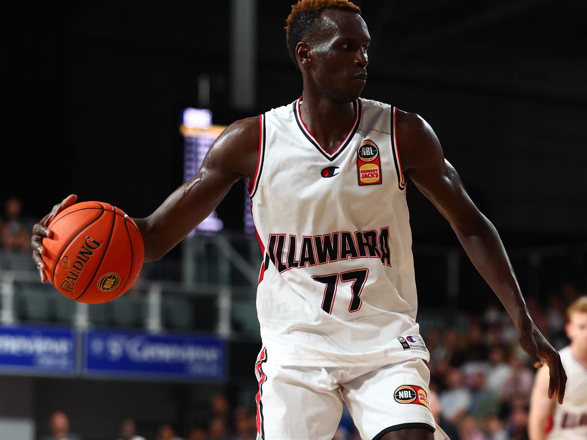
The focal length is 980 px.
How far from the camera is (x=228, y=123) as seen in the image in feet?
37.6

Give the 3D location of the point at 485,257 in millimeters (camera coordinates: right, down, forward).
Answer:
(659, 129, 3369)

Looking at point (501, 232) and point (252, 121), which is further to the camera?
point (501, 232)

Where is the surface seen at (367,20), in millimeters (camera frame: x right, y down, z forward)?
(1238, -3349, 16531)

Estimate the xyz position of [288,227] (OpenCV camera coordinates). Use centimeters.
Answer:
(-2, 3, 335)

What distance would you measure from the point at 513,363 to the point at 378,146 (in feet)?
28.7

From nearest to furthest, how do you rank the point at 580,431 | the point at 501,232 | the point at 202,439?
the point at 580,431 < the point at 202,439 < the point at 501,232

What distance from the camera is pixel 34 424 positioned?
576 inches

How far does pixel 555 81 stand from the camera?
21.3 m

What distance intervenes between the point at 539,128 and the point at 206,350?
11.3 metres

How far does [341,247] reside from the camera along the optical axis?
10.8 ft

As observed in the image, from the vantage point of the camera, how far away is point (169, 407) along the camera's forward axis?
17016mm

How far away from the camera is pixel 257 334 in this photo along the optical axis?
1376 cm

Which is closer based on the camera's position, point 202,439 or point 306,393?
point 306,393

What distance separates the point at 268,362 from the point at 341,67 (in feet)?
3.38

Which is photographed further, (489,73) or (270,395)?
(489,73)

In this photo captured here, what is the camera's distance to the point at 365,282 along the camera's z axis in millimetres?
3285

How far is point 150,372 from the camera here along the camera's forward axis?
13.2 metres

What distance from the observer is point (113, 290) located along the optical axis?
11.4ft

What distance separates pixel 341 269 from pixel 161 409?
14174mm

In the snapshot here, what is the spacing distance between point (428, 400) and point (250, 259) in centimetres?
1053

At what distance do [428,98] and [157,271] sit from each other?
29.9 ft

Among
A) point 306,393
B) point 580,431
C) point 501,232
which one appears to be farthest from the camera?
point 501,232
